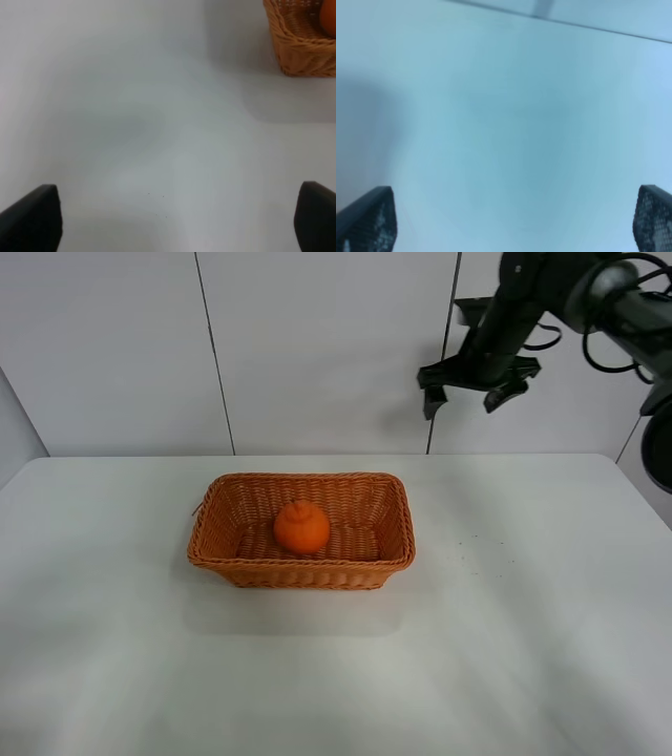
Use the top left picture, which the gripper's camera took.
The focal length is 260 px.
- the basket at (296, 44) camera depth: 36.2 cm
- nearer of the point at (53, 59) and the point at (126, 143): The point at (126, 143)
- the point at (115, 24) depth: 57.1 cm
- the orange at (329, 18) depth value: 45.8 cm
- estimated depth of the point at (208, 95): 44.5 cm
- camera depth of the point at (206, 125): 40.8 cm
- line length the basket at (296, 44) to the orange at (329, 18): 15.9 cm
